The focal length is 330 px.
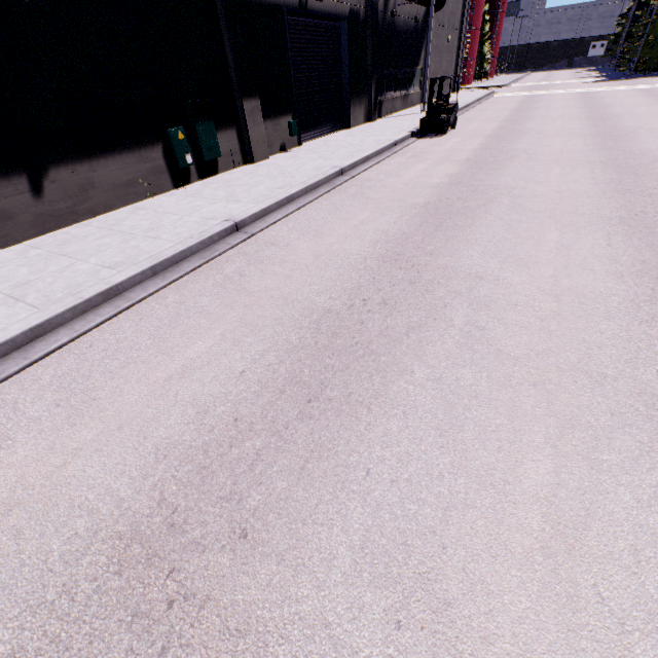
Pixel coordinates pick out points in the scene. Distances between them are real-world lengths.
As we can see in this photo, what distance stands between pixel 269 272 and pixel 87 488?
3847mm

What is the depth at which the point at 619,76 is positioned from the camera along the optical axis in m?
37.5

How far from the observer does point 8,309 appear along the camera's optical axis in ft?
15.7

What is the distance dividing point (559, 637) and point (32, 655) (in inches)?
121

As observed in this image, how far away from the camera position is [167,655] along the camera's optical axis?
192cm

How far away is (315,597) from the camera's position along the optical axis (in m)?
2.08

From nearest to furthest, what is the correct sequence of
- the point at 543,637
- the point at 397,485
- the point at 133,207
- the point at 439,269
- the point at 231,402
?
the point at 543,637 → the point at 397,485 → the point at 231,402 → the point at 439,269 → the point at 133,207

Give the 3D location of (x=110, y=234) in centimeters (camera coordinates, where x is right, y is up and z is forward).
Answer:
(-471, 203, 709)

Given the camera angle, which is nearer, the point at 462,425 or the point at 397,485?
the point at 397,485

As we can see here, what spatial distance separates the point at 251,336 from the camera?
428 cm

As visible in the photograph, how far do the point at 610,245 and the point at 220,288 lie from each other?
653cm

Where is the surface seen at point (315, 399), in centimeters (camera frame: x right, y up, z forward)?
(-14, -72, 336)

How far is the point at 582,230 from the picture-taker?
605 centimetres

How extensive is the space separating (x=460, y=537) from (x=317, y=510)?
1.02 metres

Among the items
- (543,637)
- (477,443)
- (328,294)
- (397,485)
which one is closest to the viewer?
(543,637)

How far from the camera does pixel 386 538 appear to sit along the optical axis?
2.31m

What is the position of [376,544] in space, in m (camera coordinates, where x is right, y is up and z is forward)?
(0.33, -1.50, 2.29)

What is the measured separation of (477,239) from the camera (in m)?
6.12

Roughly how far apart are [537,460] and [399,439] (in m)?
1.10

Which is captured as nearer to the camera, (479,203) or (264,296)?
(264,296)

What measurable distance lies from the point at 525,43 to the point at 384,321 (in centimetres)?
10919

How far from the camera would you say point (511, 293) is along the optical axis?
15.1 ft
